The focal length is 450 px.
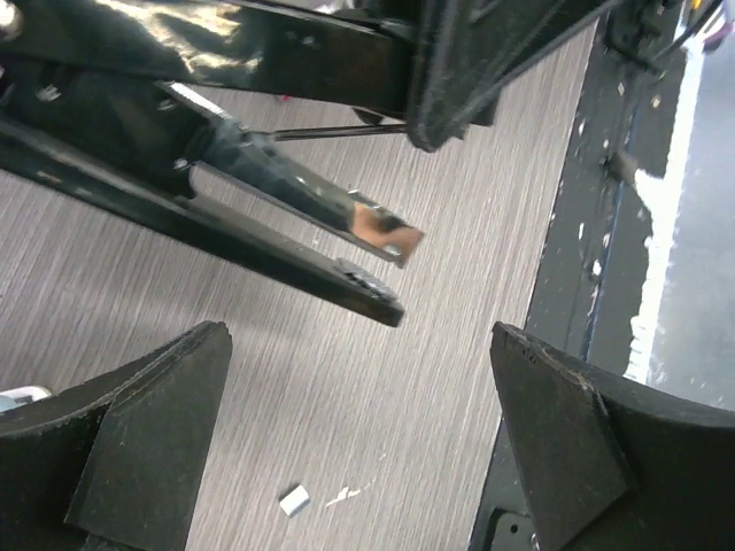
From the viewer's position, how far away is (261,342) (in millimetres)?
288

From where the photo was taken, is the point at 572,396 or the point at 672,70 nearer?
the point at 572,396

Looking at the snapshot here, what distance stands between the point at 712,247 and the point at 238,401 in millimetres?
447

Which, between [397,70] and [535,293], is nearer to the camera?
[397,70]

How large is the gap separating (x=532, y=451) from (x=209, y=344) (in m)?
0.093

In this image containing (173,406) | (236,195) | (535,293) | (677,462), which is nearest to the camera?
(677,462)

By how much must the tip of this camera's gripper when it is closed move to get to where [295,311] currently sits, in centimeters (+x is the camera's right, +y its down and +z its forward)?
(-4.5, 0.4, 14.8)

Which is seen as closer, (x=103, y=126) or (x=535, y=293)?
(x=103, y=126)

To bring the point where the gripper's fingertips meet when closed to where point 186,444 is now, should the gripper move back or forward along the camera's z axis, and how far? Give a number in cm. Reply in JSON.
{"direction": "back", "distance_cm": 3.5}

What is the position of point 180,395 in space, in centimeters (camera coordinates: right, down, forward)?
(-4.6, 2.9, 11.1)

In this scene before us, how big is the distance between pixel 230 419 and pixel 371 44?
0.768 ft

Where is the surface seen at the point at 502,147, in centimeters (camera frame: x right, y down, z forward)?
(10.9, -10.6, 36.5)

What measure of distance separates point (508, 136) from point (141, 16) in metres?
0.333

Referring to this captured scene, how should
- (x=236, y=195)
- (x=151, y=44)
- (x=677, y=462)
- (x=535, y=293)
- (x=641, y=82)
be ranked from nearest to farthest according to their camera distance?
(x=677, y=462), (x=151, y=44), (x=236, y=195), (x=535, y=293), (x=641, y=82)

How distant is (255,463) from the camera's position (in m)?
0.278

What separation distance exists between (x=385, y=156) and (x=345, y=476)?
224 millimetres

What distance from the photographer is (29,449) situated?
0.061m

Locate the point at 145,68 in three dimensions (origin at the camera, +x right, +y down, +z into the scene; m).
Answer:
(-0.043, -0.041, 0.087)

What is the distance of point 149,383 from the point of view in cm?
9.5

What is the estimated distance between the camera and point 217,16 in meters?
0.091

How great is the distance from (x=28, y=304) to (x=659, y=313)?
0.471m

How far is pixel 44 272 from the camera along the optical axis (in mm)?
255

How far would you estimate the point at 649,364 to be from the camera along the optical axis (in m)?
0.383

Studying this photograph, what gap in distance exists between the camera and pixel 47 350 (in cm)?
25.1

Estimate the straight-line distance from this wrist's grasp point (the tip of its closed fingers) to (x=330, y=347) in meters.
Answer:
0.156

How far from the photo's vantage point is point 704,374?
1.318 ft

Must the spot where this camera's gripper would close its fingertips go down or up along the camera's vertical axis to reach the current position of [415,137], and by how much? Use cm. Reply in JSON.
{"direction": "up", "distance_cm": 6.0}
